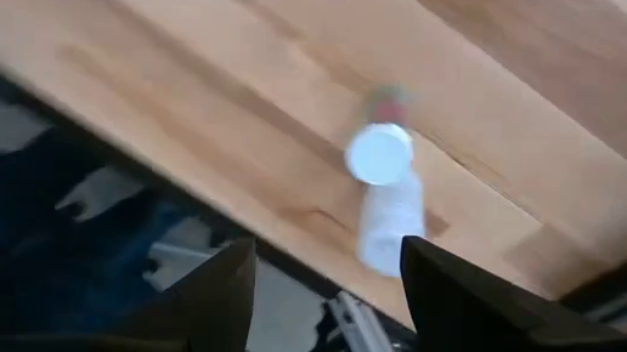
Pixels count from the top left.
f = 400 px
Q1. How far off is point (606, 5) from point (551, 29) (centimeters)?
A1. 2.2

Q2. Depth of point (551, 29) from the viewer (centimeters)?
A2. 19.0

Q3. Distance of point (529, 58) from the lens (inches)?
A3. 7.8

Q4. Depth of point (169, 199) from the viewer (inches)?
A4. 11.8

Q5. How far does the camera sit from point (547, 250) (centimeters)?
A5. 25.4

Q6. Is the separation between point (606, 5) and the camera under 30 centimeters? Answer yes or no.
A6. Yes

